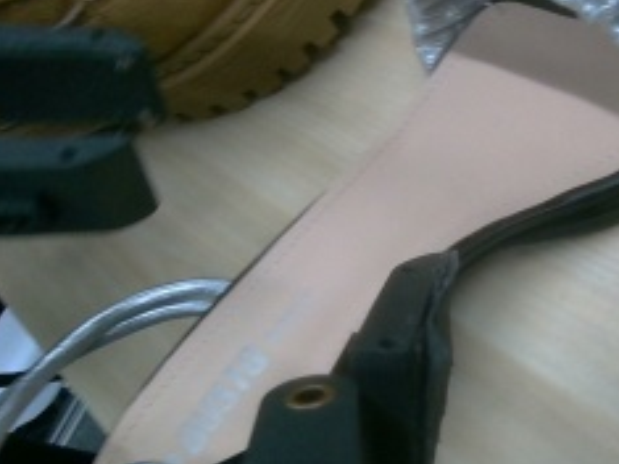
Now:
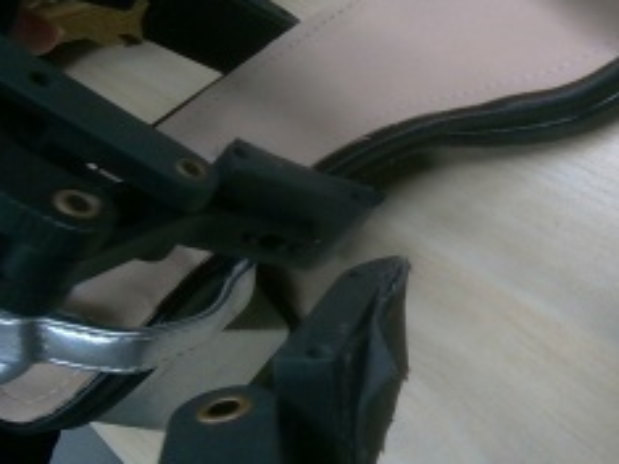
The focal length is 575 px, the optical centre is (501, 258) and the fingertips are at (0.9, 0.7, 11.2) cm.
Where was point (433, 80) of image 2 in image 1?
[502, 183]
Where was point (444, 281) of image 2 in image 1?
[488, 365]
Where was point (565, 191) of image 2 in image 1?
[596, 280]
